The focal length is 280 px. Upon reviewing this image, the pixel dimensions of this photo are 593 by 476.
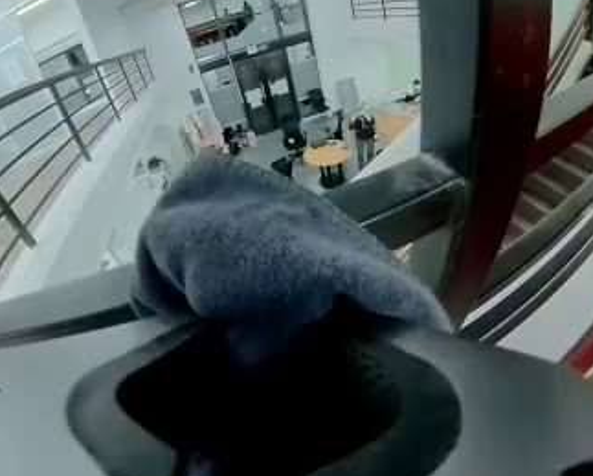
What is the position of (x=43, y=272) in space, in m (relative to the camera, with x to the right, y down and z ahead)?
(-1.372, 0.274, 1.199)

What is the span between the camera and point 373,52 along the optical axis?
6.780 m

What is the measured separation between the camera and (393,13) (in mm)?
5040

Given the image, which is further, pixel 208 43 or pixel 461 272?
pixel 208 43

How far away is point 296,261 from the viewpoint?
9.9cm

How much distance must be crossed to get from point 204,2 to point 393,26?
16.368ft

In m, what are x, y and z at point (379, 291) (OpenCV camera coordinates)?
(0.030, 0.020, 0.104)

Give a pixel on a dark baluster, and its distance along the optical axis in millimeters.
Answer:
[498,57], 109 millimeters

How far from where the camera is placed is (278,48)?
262.95 inches

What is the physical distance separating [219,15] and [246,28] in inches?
33.60

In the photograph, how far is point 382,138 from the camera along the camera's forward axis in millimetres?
5649

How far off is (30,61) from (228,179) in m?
5.631

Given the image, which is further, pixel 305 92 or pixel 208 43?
pixel 305 92

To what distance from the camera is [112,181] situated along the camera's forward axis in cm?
224.7

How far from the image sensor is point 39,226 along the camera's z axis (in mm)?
1540

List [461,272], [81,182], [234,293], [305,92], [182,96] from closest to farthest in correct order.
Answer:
1. [234,293]
2. [461,272]
3. [81,182]
4. [182,96]
5. [305,92]

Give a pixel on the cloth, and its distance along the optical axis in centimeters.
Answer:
[263,249], 9.7 centimeters

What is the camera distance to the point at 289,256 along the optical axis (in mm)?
99
